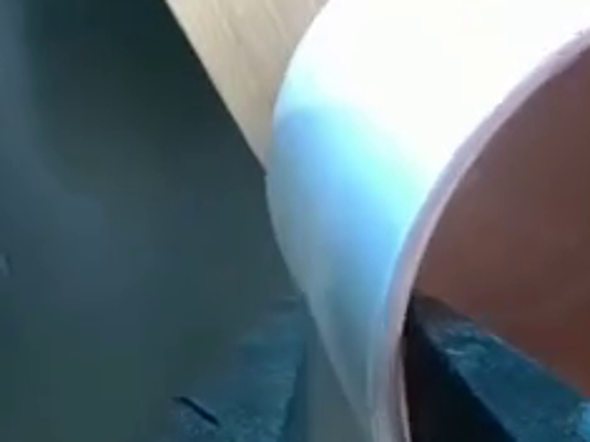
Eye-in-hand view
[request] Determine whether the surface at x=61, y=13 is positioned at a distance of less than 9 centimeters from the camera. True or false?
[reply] false
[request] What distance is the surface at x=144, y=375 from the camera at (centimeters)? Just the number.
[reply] 24
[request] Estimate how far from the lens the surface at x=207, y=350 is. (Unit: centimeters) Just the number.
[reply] 24
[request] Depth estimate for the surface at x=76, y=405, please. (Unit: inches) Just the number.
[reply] 10
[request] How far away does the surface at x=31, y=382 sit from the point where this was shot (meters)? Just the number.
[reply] 0.24
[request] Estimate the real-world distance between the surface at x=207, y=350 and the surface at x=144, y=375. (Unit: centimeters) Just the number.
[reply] 2
